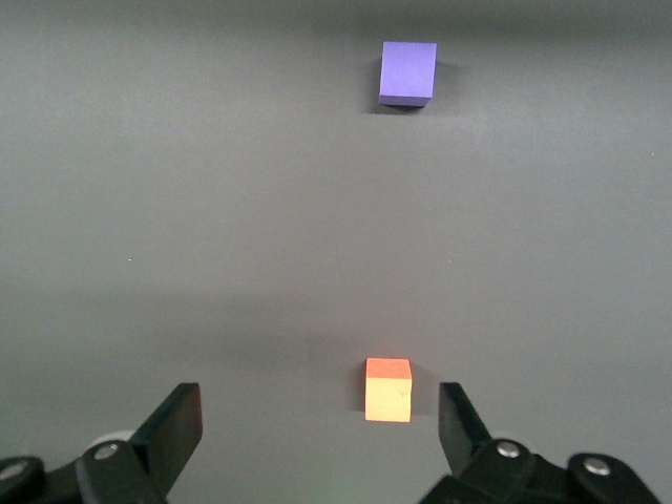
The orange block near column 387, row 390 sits 54.2 cm from the camera.
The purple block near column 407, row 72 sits 47.2 cm from the camera.
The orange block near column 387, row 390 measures 6.3 cm across.
